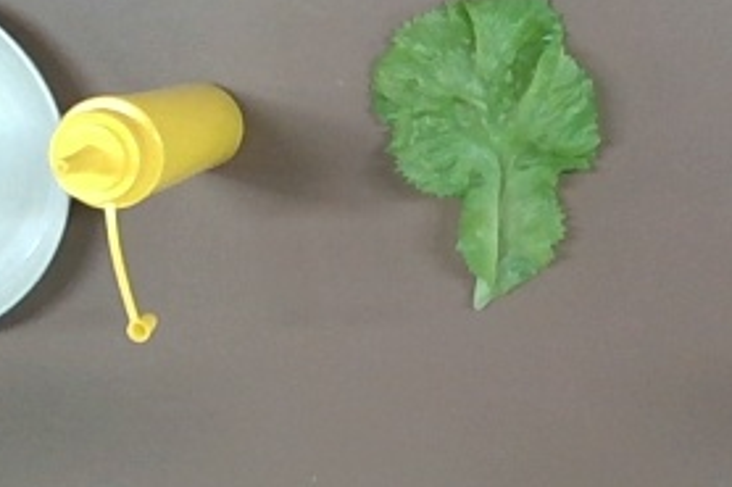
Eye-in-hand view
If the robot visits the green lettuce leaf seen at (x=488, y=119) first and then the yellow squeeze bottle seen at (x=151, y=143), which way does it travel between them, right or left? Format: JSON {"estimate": "left"}
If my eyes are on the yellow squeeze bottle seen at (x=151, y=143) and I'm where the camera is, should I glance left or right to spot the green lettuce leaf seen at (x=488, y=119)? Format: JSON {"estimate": "right"}
